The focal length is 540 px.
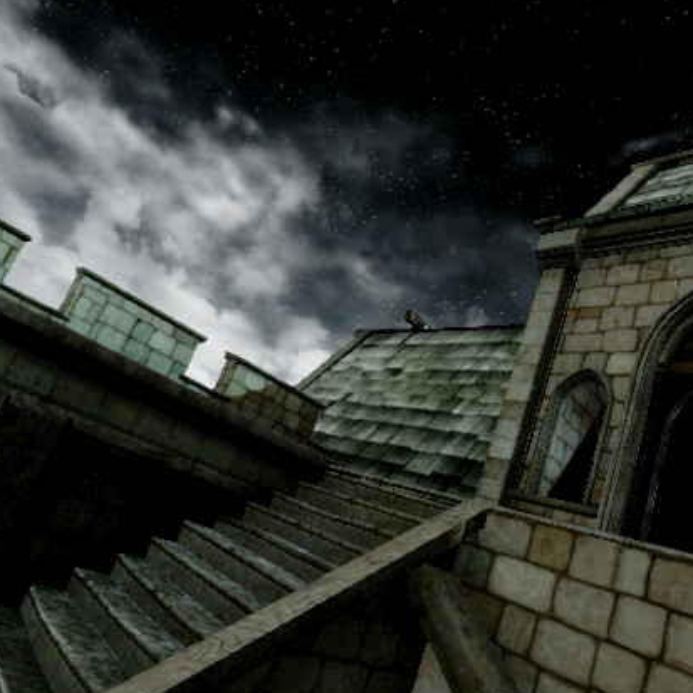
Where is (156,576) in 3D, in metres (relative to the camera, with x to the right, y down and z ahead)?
(-1.78, 2.17, 4.83)

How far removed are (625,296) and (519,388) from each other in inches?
75.3

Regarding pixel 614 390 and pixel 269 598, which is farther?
pixel 614 390

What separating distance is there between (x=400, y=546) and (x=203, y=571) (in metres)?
1.74

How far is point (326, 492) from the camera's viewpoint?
6.22 metres

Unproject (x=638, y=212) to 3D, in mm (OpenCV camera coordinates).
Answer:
(4068, -1838, 7823)

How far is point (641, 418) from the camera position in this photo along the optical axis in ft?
22.2

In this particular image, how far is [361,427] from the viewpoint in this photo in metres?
12.3

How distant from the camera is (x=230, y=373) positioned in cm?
1046

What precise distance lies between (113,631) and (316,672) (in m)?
1.60

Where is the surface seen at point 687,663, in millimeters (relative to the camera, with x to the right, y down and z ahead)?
(2236, 2100, 3498)

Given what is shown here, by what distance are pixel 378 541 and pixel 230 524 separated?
1.70 metres

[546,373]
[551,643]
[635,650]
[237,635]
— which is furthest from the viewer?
[546,373]

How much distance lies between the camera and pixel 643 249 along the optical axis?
7.93 metres

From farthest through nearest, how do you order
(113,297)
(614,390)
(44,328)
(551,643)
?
(113,297), (614,390), (44,328), (551,643)

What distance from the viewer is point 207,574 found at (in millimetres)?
4491

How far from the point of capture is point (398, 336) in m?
16.5

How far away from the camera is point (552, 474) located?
27.8 ft

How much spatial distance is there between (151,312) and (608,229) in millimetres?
7448

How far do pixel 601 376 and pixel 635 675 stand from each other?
4365 mm

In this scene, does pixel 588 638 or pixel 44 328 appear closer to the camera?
pixel 588 638

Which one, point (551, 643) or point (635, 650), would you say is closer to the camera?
point (635, 650)

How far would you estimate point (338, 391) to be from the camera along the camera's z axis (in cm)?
1461
